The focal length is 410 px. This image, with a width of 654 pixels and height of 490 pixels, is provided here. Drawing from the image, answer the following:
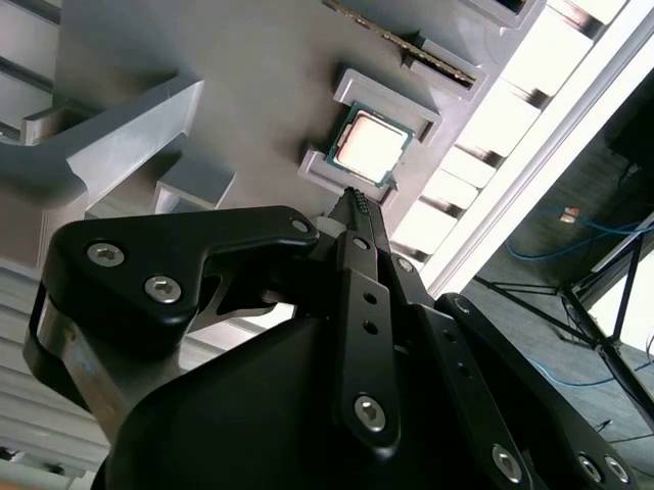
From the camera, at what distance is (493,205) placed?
0.260m

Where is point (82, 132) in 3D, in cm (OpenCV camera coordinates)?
(-8.1, -3.6, 13.3)

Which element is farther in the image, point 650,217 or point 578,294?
point 578,294

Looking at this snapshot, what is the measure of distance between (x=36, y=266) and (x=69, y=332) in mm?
55

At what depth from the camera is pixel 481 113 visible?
0.229m

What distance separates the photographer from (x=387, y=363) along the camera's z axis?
78 millimetres

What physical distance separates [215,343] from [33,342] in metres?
0.264

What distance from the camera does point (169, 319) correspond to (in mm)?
70

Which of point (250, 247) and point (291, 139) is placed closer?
point (250, 247)

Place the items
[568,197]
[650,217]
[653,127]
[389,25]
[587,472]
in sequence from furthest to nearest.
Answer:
[568,197]
[653,127]
[650,217]
[389,25]
[587,472]

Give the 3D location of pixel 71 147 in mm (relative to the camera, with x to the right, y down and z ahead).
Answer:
(-79, -29, 124)

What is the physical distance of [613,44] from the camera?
209 mm

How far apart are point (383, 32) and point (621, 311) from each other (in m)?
1.101

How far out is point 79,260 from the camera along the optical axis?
7.2cm

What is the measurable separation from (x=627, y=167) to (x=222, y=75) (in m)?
1.219

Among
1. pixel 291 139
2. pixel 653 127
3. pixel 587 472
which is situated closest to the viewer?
pixel 587 472

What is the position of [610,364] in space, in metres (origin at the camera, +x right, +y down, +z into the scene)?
(0.679, 0.294, 0.955)

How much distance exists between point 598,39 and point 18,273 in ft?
1.348

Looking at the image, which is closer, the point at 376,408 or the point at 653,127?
the point at 376,408

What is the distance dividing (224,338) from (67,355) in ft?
0.868

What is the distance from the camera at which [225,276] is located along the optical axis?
99mm

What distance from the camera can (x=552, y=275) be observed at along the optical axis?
131.6 centimetres

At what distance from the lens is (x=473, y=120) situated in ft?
0.759
